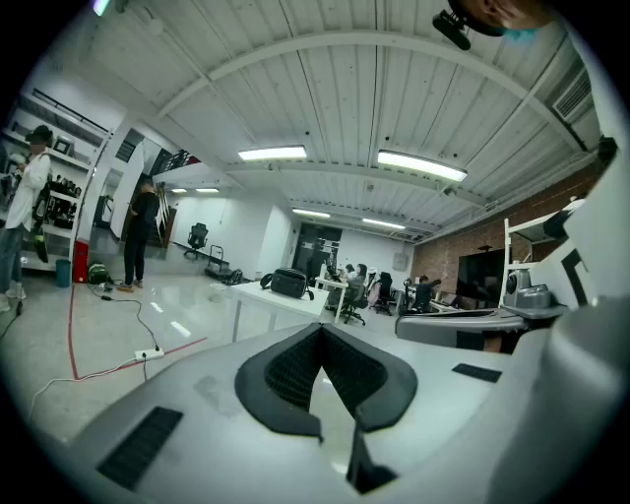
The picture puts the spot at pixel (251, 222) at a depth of 4.22 m.
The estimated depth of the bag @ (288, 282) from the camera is 1.01 m.
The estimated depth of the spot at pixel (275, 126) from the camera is 1.85 m.
